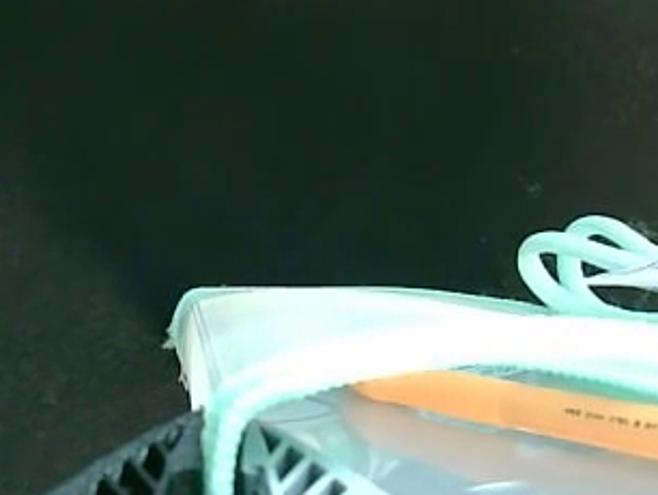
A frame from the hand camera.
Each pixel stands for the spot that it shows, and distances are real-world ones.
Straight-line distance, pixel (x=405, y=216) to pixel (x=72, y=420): 4 in.
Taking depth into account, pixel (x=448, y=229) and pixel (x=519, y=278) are 1 in apart.
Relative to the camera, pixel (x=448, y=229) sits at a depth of 11 in.
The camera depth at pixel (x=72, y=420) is 10 in.
